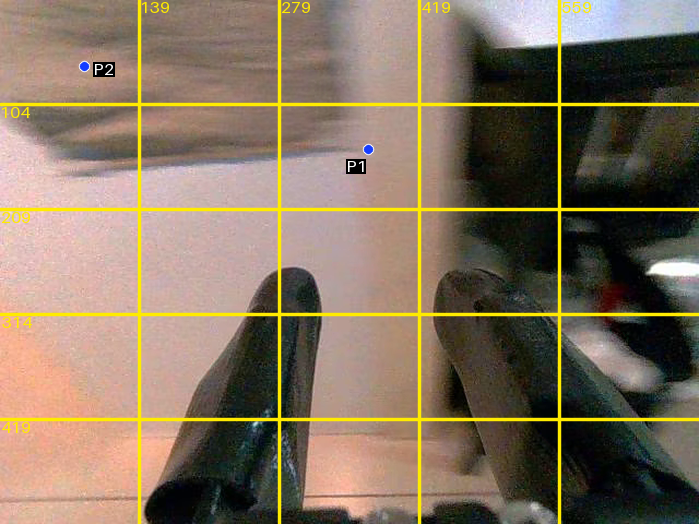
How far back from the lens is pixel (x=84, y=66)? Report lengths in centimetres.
41.2
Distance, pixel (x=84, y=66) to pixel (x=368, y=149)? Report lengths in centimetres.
28.2
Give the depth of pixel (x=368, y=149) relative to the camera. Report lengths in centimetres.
47.2
